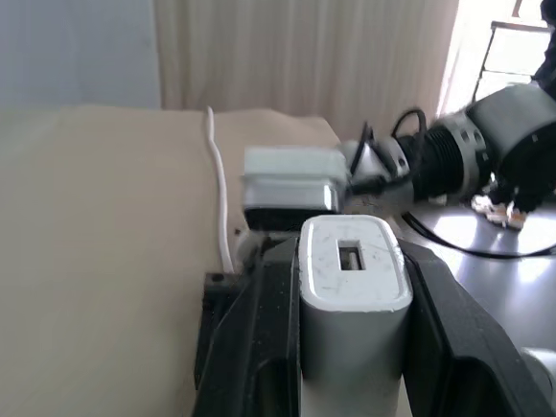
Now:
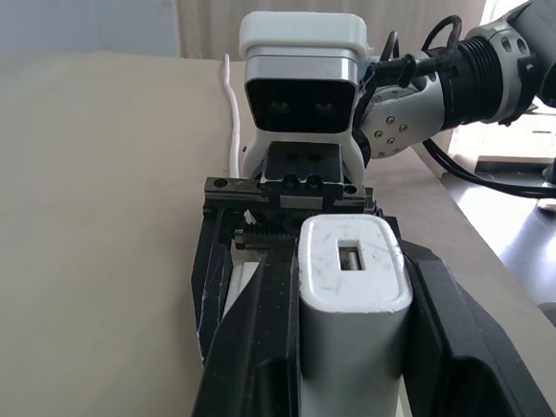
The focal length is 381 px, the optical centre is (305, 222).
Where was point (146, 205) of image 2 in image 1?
[143, 281]
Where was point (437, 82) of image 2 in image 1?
[406, 167]
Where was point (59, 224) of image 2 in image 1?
[62, 305]
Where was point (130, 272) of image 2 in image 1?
[134, 355]
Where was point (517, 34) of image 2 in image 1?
[474, 126]
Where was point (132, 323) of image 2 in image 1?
[140, 410]
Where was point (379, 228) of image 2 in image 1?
on the gripper
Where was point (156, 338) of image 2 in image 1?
out of view
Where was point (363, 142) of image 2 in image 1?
hidden
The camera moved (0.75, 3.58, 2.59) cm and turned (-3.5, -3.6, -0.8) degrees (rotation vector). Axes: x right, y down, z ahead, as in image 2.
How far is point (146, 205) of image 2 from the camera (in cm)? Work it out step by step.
Match in image 1: (143, 281)
Lens distortion: small
Without the rotation = (143, 281) rotated by (3.5, 3.6, 0.8) degrees = (171, 254)
Shift in y = 254 - 205 = 49 px
Pixels from centre = 254 - 222 = 32 px
Depth = (focal length · move down - pixels from centre · move ahead) / shift = (381 · 3.58 - 32 · 2.59) / 49 = (1363.98 - 82.88) / 49 = 1281.1 / 49 = 26.1 cm
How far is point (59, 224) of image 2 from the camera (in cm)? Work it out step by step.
Match in image 1: (62, 305)
Lens distortion: small
Without the rotation = (62, 305) rotated by (3.5, 3.6, 0.8) degrees = (96, 275)
Shift in y = 275 - 224 = 51 px
Pixels from centre = 275 - 222 = 53 px
Depth = (focal length · move down - pixels from centre · move ahead) / shift = (381 · 3.58 - 53 · 2.59) / 51 = (1363.98 - 137.27) / 51 = 1226.71 / 51 = 24.1 cm
